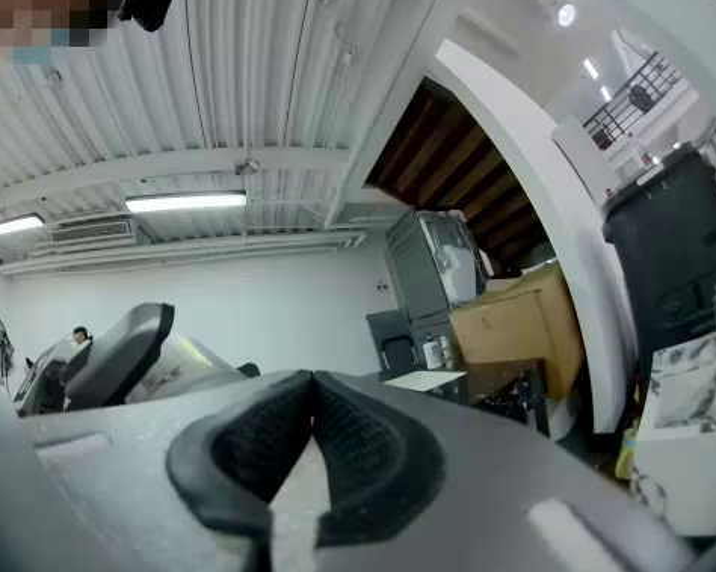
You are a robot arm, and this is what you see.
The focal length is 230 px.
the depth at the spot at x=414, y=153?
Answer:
217.8 centimeters.
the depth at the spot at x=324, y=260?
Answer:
354.3 centimeters.
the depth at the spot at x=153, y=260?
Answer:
241.5 centimeters.
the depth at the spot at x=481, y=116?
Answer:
106.3 centimeters.
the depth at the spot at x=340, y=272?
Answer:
357.6 centimeters.
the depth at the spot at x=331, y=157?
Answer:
206.6 centimeters.
